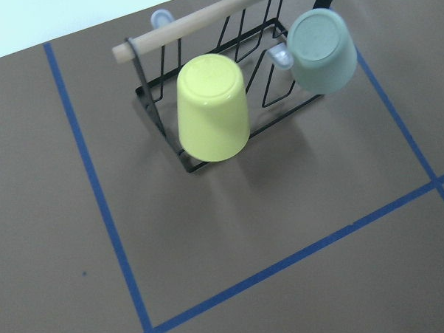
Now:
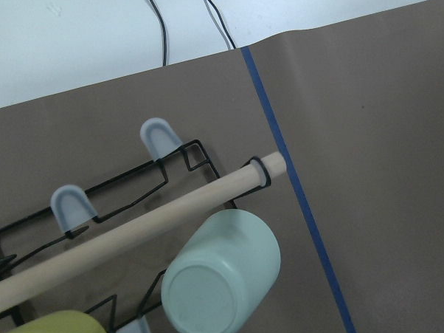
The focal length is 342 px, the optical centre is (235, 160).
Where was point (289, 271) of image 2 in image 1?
[359, 103]
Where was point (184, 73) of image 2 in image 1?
out of view
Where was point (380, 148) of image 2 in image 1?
[415, 16]
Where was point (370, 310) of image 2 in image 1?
[429, 128]
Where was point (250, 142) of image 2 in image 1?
hidden
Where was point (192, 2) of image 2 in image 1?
out of view
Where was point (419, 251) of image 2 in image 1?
out of view
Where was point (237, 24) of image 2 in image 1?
out of view
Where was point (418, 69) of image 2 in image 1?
out of view
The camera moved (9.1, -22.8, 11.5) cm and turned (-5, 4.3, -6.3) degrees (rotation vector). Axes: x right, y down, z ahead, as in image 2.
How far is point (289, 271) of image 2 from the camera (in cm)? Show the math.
In image 1: (359, 103)
Lens distortion: small
With the camera's turn undone = (359, 103) rotated by (5, -4.3, 6.3) degrees = (340, 86)
Shift in y = 86 - 271 = -185 px
Pixels from centre = 86 - 160 = -74 px
Depth = (focal length × move down - pixels from centre × move ahead) / shift = (342 × (-22.8) - (-74) × 11.5) / (-185) = (-7797.6 - (-851)) / (-185) = -6946.6 / (-185) = 37.5 cm
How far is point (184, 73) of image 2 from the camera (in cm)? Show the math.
In image 1: out of view, so can't triangulate
Depth ≈ 39.9 cm
